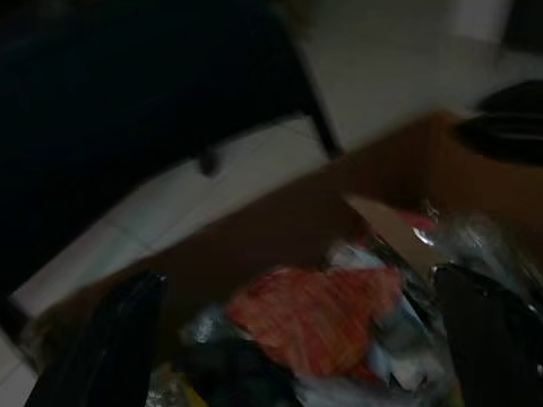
How far is the spot at (367, 224) from where the picture was taken? Give it in cm.
50.4 centimeters
Where along the depth axis is the orange wrapper at (310, 317), counting from the camera? Give it in cm.
39.8 centimeters
Can you estimate how far the orange wrapper at (310, 317) is from the spot at (522, 387)? Give it in cm.
32.8 centimeters
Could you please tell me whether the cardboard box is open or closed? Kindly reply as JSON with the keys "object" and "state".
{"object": "cardboard box", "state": "open"}
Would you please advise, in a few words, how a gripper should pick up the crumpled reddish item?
Pinch a raised fold gently, then lift.
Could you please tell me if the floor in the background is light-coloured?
Yes, the floor in the background is light-coloured.
